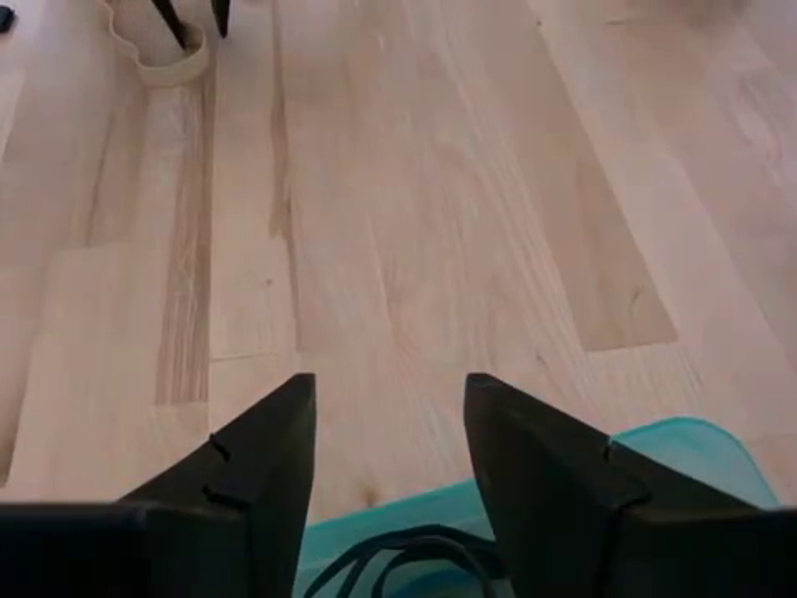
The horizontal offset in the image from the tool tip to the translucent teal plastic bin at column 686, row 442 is 11.0 centimetres right.
